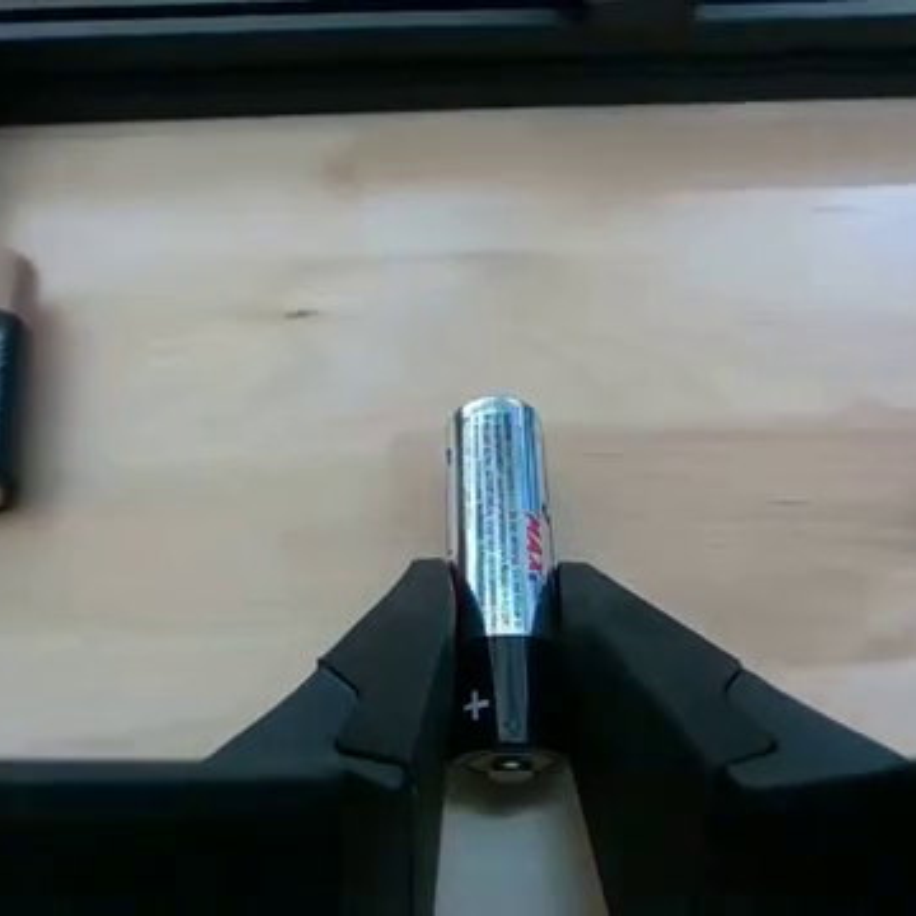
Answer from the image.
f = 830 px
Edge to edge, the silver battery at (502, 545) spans 0.5 inches.
